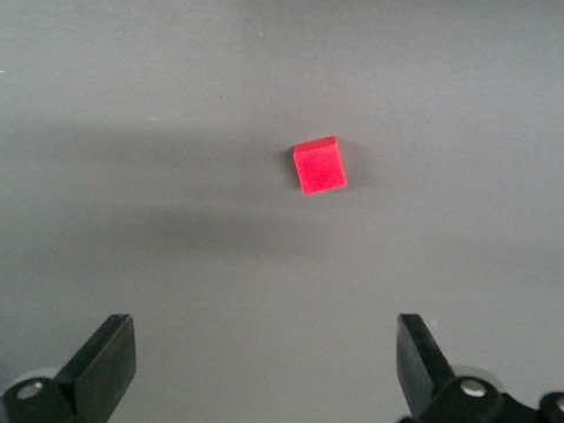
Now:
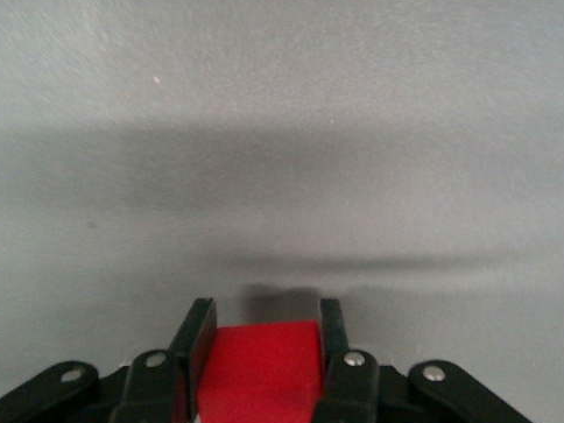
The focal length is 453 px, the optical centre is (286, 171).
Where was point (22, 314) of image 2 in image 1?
[180, 136]
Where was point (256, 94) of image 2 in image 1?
[299, 47]
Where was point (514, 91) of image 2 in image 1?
[406, 57]
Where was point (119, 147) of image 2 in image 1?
[236, 63]
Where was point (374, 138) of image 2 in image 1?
[346, 71]
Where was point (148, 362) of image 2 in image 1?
on the gripper
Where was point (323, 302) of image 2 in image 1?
on the gripper
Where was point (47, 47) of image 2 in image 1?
[211, 16]
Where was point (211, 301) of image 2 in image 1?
on the gripper
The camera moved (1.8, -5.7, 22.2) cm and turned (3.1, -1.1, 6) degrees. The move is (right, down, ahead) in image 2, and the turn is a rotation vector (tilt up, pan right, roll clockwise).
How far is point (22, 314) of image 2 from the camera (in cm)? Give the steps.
Same point in image 1: (180, 136)
Lens distortion: small
Corrected for the turn = (180, 136) rotated by (-3.1, 1.1, -6) degrees = (188, 171)
Disparity in x = 188 - 22 = 166 px
Pixels from centre = 188 - 286 = -98 px
Depth = (focal length · move right - pixels from centre · move ahead) / disparity = (453 · 1.8 - (-98) · 22.2) / 166 = (815.4 - (-2175.6)) / 166 = 2991 / 166 = 18.0 cm
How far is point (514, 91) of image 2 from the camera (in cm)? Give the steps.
Same point in image 1: (406, 57)
Lens distortion: small
Corrected for the turn = (406, 57) rotated by (-3.1, 1.1, -6) degrees = (403, 70)
Disparity in x = 403 - 514 = -111 px
Pixels from centre = 403 - 286 = 117 px
Depth = (focal length · move right - pixels from centre · move ahead) / disparity = (453 · 1.8 - 117 · 22.2) / (-111) = (815.4 - 2597.4) / (-111) = -1782 / (-111) = 16.1 cm
